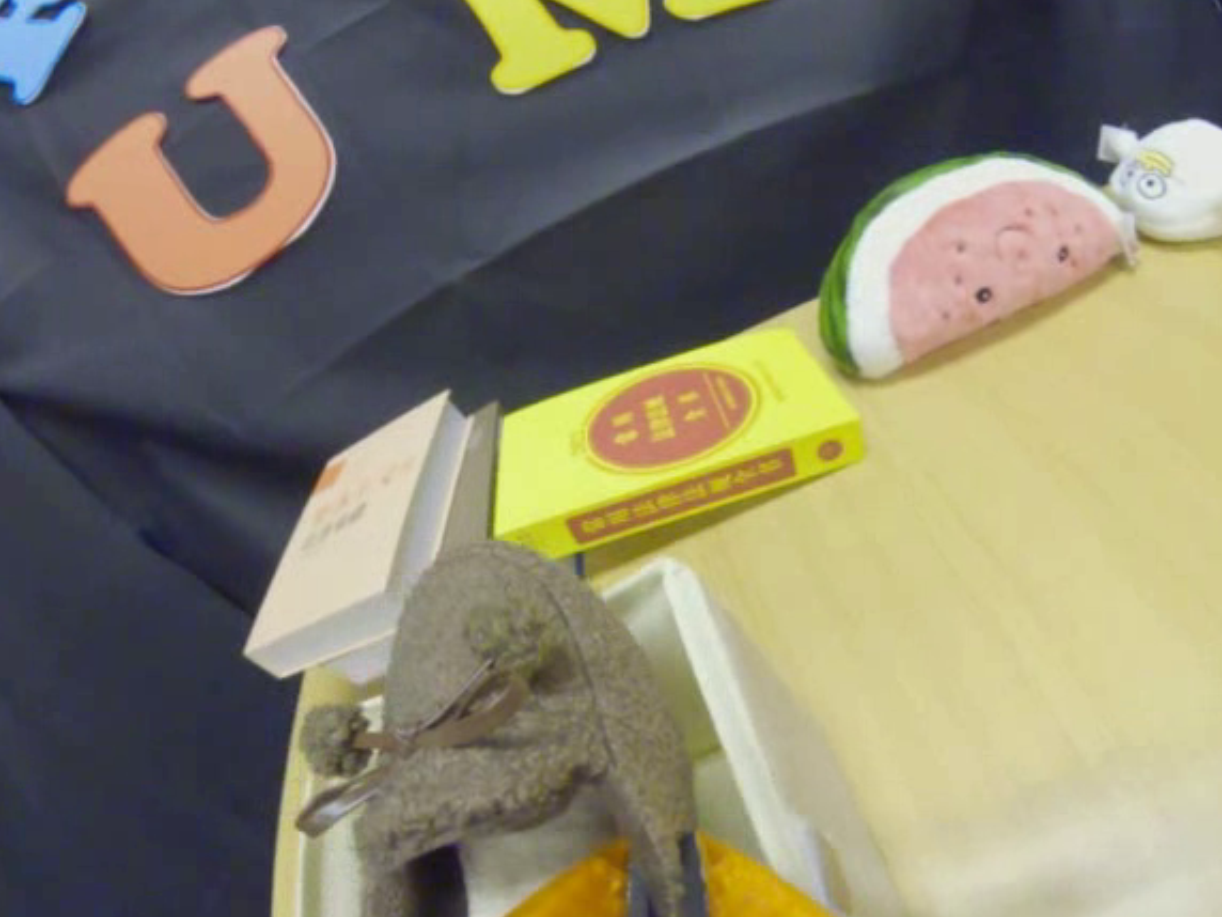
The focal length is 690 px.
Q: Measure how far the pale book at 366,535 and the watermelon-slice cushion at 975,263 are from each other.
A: About 52.2 centimeters.
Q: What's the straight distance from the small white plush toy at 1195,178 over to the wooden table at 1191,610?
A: About 48.0 centimeters.
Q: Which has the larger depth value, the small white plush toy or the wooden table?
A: The small white plush toy.
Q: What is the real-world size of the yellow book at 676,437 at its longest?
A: About 27.0 centimeters.
